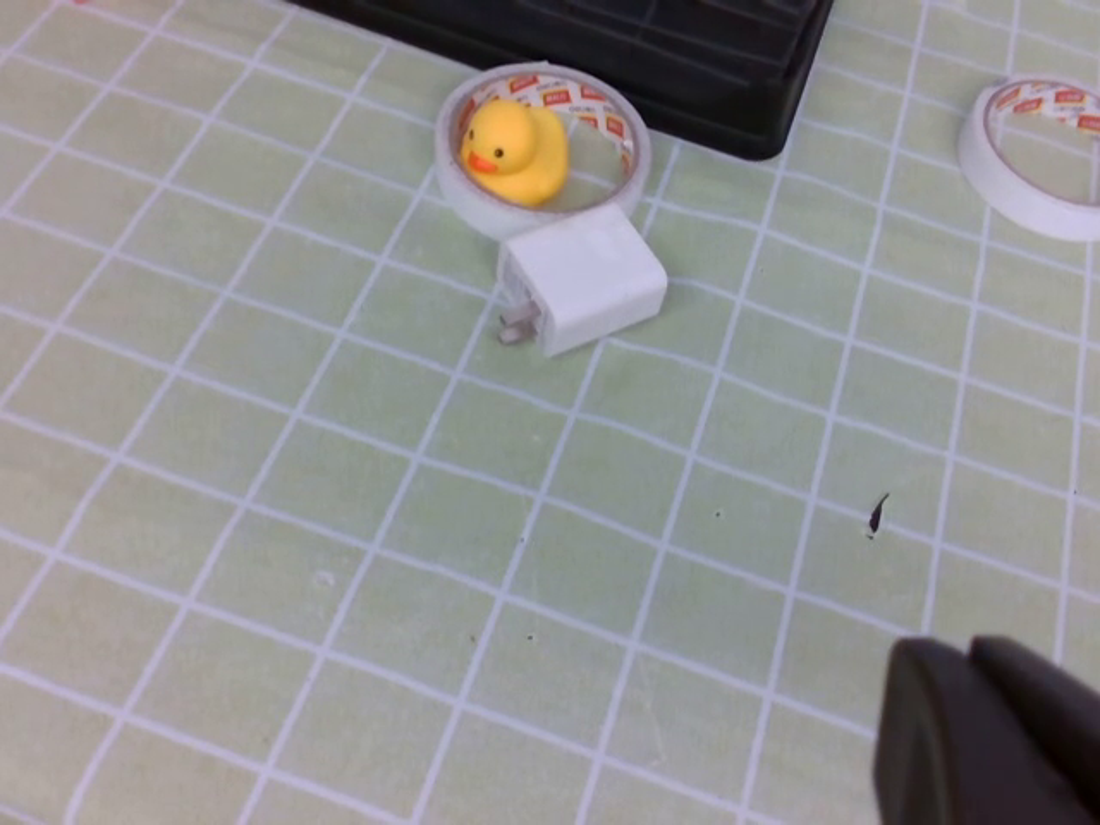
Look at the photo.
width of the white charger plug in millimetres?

approx. 63 millimeters

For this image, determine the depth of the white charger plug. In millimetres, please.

approx. 399 millimeters

